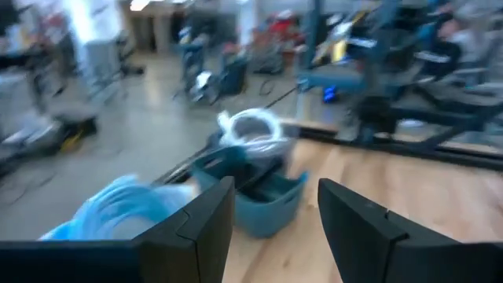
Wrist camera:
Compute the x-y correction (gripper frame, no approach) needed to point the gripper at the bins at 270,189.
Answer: Move the gripper 1.9cm to the right and 17.7cm down.
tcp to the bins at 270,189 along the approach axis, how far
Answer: The bins at 270,189 is 30.8cm ahead.
